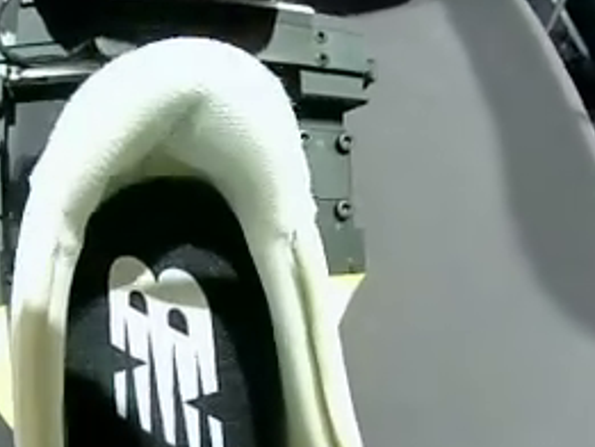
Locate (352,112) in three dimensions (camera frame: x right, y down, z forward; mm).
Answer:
(29, -59, 252)

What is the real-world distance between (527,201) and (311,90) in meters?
0.197

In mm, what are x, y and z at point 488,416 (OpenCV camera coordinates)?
(95, 89, 208)

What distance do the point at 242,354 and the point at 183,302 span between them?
0.021m

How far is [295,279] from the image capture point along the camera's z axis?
96 millimetres

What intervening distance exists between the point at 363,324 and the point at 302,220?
122 millimetres

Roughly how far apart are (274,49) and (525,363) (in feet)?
0.654

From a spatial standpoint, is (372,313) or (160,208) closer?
(160,208)

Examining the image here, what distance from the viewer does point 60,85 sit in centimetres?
11.8

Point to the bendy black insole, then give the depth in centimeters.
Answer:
(172, 372), 12.0 centimeters

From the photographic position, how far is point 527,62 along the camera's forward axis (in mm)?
342

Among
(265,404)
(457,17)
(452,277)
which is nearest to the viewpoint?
(265,404)

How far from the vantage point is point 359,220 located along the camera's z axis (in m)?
0.225

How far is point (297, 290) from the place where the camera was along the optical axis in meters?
0.096

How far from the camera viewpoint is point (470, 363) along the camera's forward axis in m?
0.215

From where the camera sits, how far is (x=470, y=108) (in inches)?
11.36

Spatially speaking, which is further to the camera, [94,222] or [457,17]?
[457,17]

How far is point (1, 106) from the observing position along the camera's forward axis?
106 millimetres
